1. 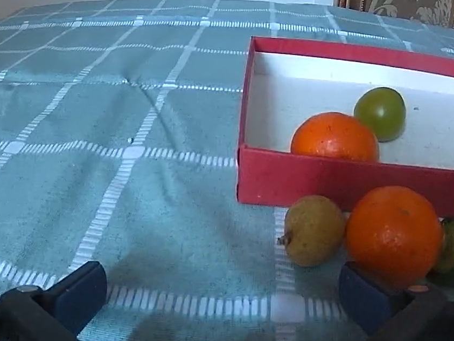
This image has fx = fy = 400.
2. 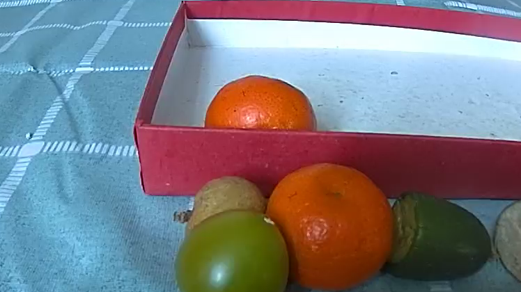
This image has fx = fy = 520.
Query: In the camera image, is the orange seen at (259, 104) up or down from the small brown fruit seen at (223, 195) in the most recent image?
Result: up
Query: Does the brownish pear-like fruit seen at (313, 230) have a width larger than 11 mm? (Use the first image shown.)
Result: Yes
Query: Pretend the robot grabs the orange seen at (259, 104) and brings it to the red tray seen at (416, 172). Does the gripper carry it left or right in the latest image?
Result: right
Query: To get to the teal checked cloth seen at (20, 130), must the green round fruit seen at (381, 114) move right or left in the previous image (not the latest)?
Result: left
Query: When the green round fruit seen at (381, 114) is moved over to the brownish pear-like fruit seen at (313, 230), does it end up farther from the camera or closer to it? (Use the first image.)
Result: closer
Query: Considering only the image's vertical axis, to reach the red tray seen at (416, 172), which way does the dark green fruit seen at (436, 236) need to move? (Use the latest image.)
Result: up
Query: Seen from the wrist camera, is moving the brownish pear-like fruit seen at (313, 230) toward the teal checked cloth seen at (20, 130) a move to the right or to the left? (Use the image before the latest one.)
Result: left
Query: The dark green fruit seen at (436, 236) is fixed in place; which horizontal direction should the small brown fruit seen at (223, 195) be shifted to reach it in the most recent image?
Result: right
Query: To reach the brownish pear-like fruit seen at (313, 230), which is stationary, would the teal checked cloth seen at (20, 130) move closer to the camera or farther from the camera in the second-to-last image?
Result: closer
